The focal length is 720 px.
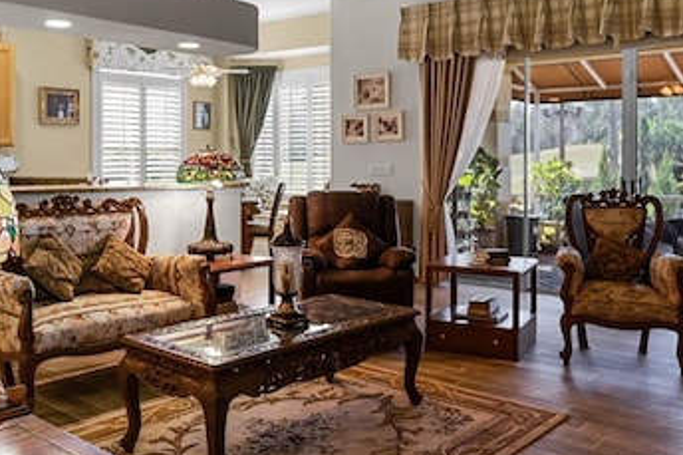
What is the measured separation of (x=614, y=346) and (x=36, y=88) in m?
6.75

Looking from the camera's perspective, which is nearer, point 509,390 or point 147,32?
point 509,390

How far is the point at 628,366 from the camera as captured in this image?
4.59m

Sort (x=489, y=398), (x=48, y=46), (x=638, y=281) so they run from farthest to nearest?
(x=48, y=46) → (x=638, y=281) → (x=489, y=398)

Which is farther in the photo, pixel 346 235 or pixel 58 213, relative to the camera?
pixel 346 235

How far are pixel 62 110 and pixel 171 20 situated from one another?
3983 millimetres

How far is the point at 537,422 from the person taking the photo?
3604mm

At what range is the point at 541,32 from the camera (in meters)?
6.28

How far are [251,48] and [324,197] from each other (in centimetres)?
139

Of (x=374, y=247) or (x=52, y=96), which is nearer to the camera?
(x=374, y=247)

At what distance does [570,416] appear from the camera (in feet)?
12.2

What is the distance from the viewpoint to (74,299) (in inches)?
165

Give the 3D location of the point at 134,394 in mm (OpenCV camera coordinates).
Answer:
(-899, 716, 3121)

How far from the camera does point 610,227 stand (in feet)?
16.3

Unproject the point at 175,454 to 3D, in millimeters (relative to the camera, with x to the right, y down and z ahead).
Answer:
(-722, 973, 3159)

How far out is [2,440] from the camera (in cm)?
175

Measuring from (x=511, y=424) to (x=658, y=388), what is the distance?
1.11 m

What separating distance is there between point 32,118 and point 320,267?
489cm

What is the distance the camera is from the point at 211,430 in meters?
2.74

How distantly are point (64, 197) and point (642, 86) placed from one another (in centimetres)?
475

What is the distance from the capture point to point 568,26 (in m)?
6.19

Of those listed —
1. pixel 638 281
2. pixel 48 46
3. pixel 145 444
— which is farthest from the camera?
pixel 48 46

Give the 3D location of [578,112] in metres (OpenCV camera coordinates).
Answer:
(2.16, -1.07, 6.76)
